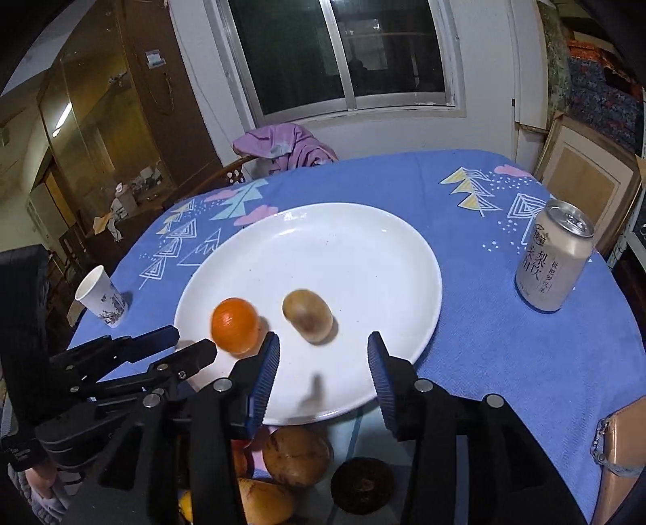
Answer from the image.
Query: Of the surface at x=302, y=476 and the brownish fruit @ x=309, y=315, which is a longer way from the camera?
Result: brownish fruit @ x=309, y=315
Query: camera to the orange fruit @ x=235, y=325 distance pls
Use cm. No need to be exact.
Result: 18
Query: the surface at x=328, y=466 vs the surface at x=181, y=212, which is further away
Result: surface at x=181, y=212
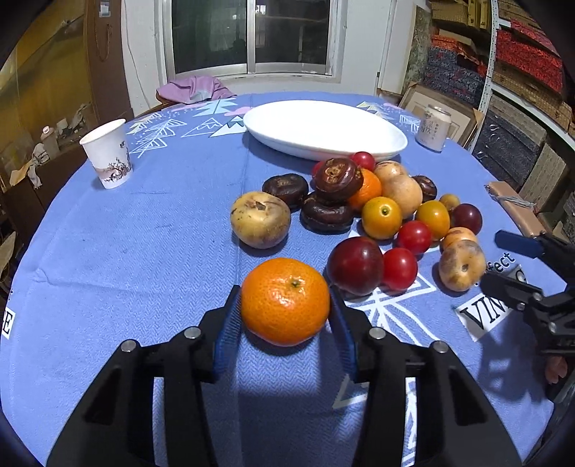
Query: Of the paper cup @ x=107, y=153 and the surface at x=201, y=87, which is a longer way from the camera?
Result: surface at x=201, y=87
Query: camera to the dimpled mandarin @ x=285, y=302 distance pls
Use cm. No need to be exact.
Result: 9
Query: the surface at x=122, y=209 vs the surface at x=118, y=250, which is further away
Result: surface at x=122, y=209
